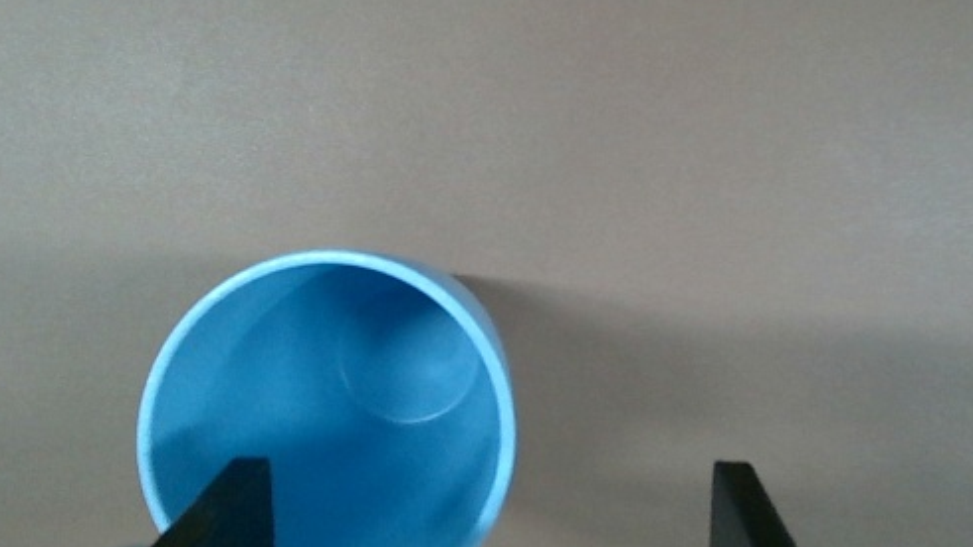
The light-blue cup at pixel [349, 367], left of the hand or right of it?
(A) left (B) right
(A) left
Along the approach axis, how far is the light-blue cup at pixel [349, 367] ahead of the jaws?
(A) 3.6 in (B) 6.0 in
(A) 3.6 in
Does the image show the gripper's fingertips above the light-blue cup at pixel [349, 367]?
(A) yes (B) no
(B) no
